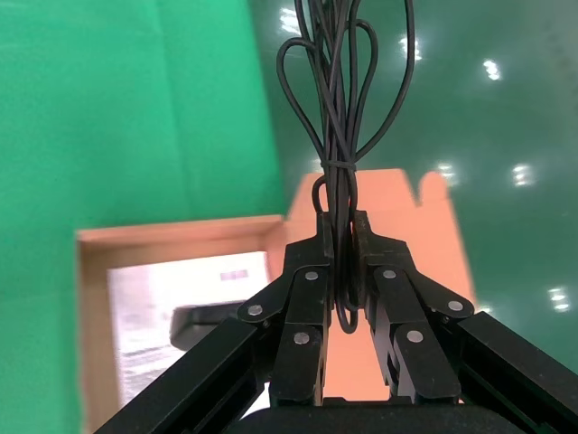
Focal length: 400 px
distance camera pixel (186, 215)
39.6 centimeters

In this picture, how far from the camera is pixel (196, 391)?
7.8 centimeters

How far is pixel (270, 129) from me, looking through this camera?
47.1 centimeters

I need to know: is pixel (88, 137) nearer the camera than pixel (281, 393) is?
nope

Estimate, in the real 3D scene, the distance from pixel (126, 293) to pixel (270, 129).
24.0 centimeters

Depth reading at pixel (166, 222)?
38.4 centimeters

